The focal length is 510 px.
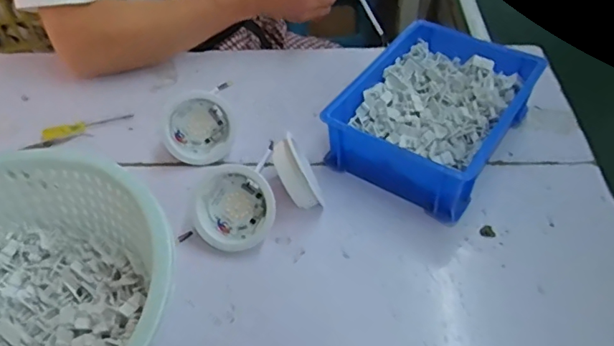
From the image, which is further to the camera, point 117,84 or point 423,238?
point 117,84

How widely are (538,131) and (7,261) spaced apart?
511 millimetres

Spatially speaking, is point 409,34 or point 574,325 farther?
point 409,34

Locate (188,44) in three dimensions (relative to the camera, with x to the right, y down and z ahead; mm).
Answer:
(-142, -154, 604)

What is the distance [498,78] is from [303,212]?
9.72 inches

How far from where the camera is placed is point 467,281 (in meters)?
0.41

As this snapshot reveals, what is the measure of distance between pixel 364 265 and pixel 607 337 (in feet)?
0.62

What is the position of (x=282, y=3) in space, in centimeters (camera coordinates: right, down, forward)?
(-2.8, -19.5, 58.5)

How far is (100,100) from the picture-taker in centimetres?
59.7

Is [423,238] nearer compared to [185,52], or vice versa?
[423,238]

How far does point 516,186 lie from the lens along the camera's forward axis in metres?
0.47

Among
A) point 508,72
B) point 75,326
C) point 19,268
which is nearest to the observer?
point 75,326

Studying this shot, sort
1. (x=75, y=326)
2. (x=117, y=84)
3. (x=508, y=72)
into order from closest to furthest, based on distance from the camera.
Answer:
(x=75, y=326) < (x=508, y=72) < (x=117, y=84)

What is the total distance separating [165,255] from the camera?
0.32 meters

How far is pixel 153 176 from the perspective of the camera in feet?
1.67

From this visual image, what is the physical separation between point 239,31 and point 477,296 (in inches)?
23.48

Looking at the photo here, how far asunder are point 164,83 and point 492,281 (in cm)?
42.8

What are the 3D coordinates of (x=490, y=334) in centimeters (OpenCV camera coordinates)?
(13.8, 12.2, 38.2)

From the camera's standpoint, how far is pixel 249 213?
1.460ft

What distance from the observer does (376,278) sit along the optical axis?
42.0 centimetres

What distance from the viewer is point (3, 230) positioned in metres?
0.41

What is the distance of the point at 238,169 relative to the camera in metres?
0.44

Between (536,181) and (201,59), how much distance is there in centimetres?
41.3
